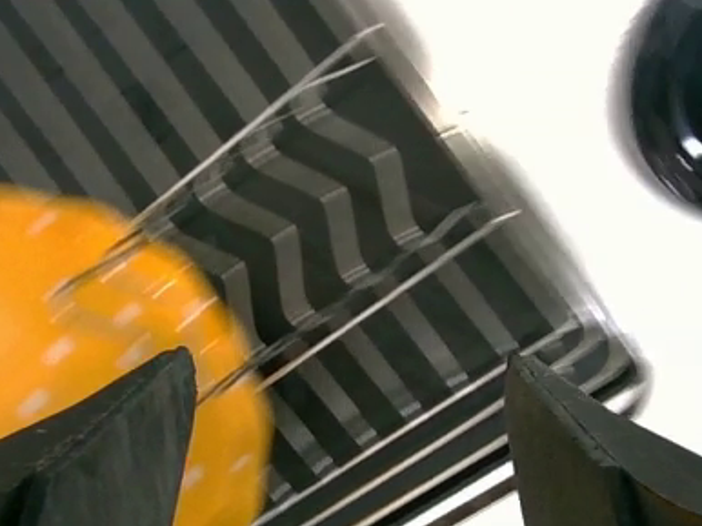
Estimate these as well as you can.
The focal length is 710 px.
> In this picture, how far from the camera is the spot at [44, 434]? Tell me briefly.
It's about 100 mm away.
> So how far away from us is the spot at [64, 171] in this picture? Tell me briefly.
About 400 mm from the camera.
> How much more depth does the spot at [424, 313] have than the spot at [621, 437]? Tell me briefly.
It's 269 mm farther away.
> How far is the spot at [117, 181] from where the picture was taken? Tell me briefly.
It's 395 mm away.
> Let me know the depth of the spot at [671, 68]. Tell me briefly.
The camera is 348 mm from the spot at [671, 68].
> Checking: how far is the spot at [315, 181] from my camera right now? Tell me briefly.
Its depth is about 369 mm.
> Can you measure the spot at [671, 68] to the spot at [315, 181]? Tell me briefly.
Straight line: 187 mm.
